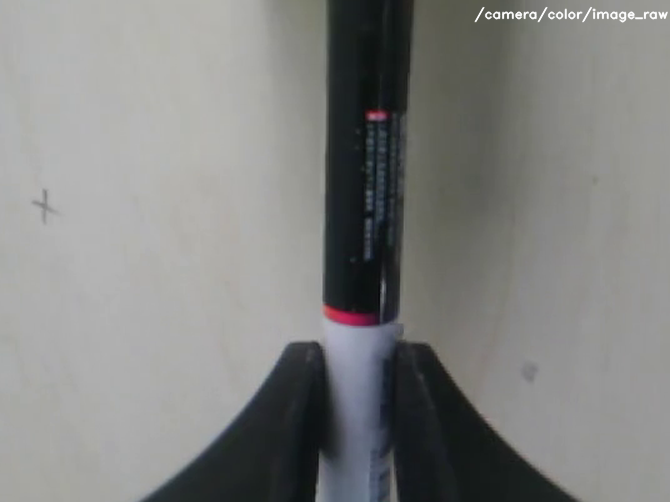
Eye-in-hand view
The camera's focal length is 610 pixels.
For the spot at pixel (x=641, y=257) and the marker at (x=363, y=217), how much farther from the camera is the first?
1.2 inches

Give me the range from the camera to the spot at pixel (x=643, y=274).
5.1 inches

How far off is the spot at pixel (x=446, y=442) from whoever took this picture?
3.2 inches

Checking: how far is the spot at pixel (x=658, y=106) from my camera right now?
4.8 inches

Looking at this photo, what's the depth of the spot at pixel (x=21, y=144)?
6.8 inches

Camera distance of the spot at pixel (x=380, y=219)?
3.9 inches

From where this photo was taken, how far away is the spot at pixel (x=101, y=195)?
6.6 inches

